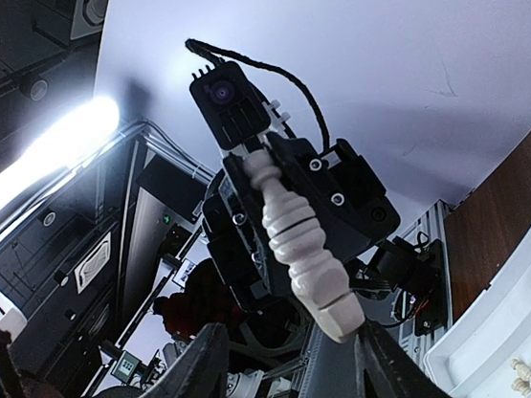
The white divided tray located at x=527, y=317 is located 34.2 centimeters from the end effector's fingertips.
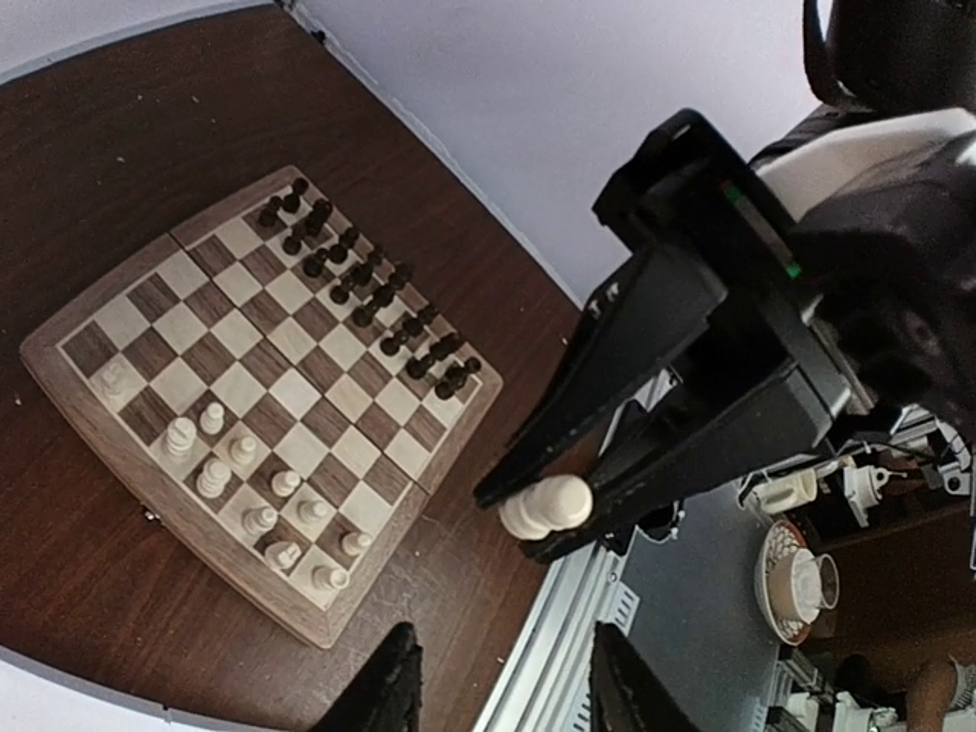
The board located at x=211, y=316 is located 32.6 centimeters from the end effector's fingertips.
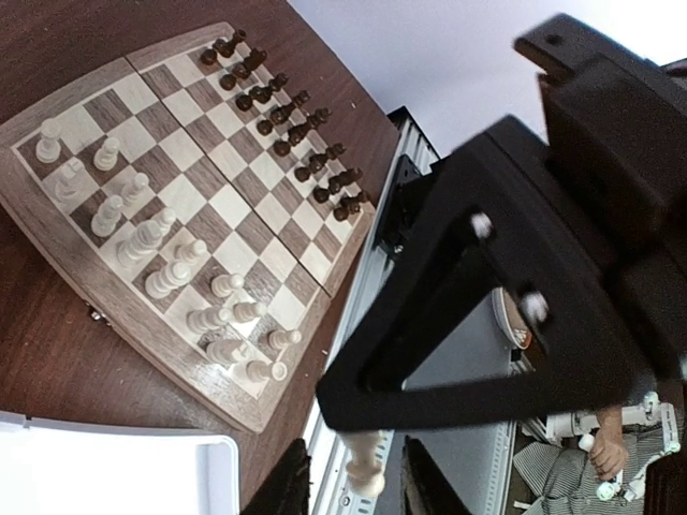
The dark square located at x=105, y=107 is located 27.4 centimeters from the end effector's fingertips.
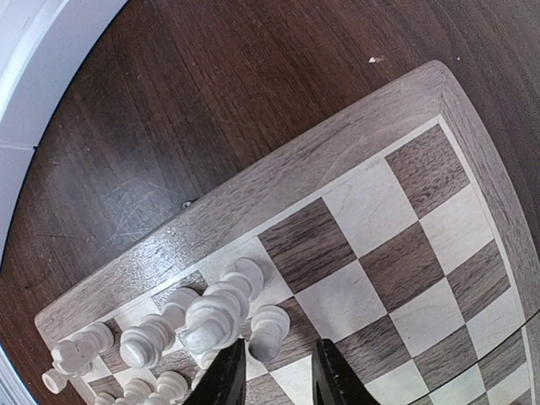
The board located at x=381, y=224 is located 6.4 centimeters from the end effector's fingertips.
